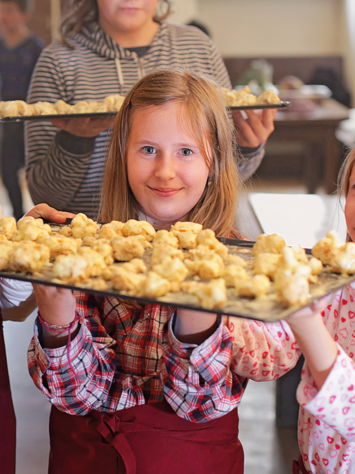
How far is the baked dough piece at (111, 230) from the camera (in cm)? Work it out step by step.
Edge pixels: (98, 234), (122, 234)
Actual span ≈ 4.0 cm
Span in the image = 122 - 98 = 24 px
Focal length ≈ 710 px
Distance = focal length * actual span / span in the image = 710 * 4.0 / 24 = 118.3 cm
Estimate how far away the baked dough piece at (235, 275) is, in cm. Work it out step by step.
Edge pixels: (222, 276), (248, 276)
Actual span ≈ 3.5 cm
Span in the image = 248 - 222 = 26 px
Distance = focal length * actual span / span in the image = 710 * 3.5 / 26 = 95.6 cm
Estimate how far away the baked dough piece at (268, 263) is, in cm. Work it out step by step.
Edge pixels: (253, 264), (278, 264)
Actual span ≈ 3.5 cm
Span in the image = 278 - 253 = 25 px
Distance = focal length * actual span / span in the image = 710 * 3.5 / 25 = 99.4 cm
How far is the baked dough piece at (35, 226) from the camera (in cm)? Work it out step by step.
Edge pixels: (17, 230), (51, 230)
Actual span ≈ 5.3 cm
Span in the image = 51 - 17 = 34 px
Distance = focal length * actual span / span in the image = 710 * 5.3 / 34 = 110.7 cm
